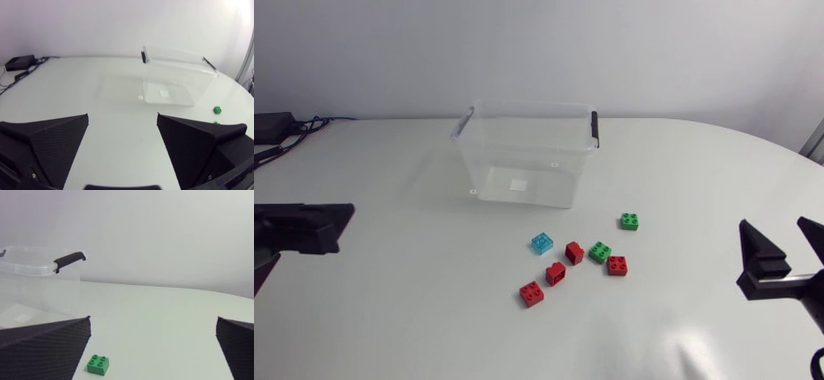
hey which is further back, the spot at pixel (26, 241) or the container at (22, 281)
Answer in a sentence.
The spot at pixel (26, 241) sits farther back.
Which is the more faraway one, the spot at pixel (239, 215) or the green brick at (99, 364)? Answer in a sentence.
The spot at pixel (239, 215) is deeper.
Give me the depth of the spot at pixel (117, 221). Roughly is fine. Tell me briefly.
About 75 centimetres.
So how far away from us is the spot at pixel (43, 306) in this picture? Roughly is fine. Tell me briefly.
38 centimetres from the camera.
The spot at pixel (202, 357) and the spot at pixel (120, 322): which is further from the camera? Answer in a sentence.
The spot at pixel (120, 322) is the more distant one.
distance the container at (22, 281) and the spot at pixel (239, 215)
Roughly is fine. Answer in a sentence.
I'd say 75 centimetres.
How far does the spot at pixel (231, 212) lie from the point of view of this shot? Roughly is fine. Tell me briefly.
68 centimetres.
